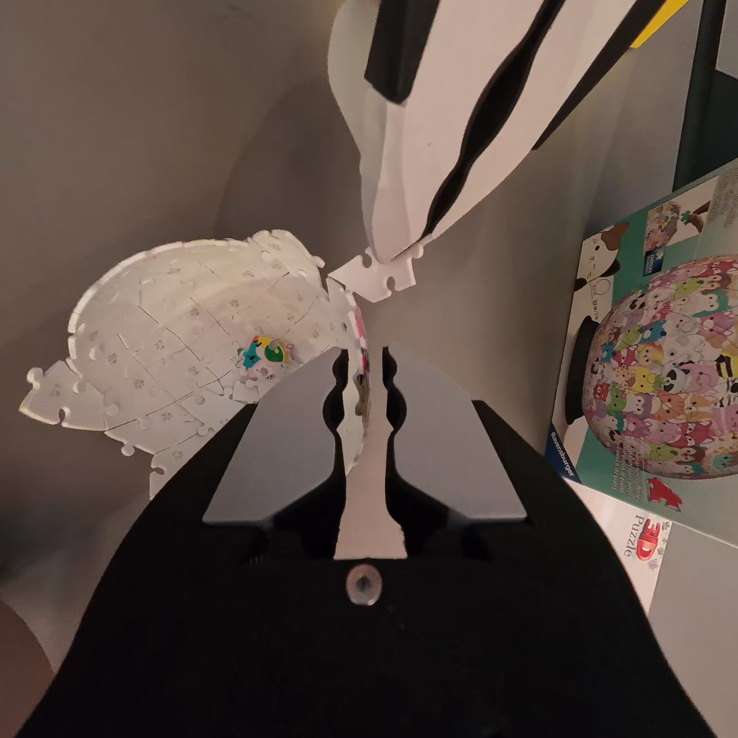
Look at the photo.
Give the depth of the puzzle ball at [180, 339] relative to the camera.
approximately 17.1 cm
How far is the spot at [444, 110] from me, looking through this camera?
approximately 7.4 cm
Length of the straight line joining the puzzle ball at [180, 339] and the spot at [720, 587]?
approximately 46.2 cm
How far is the spot at [503, 143] from me, looking through this camera?
approximately 9.4 cm
Estimate depth: the spot at [720, 587].
approximately 26.5 cm
Out of the spot at [83, 350] and the spot at [205, 293], which one is the farther away?
the spot at [205, 293]
Compare the depth of the spot at [381, 494] and the spot at [431, 236]. Which is farther?
the spot at [381, 494]
What is the distance between the spot at [205, 293] and the spot at [431, 236], measured point to point?
approximately 12.5 cm
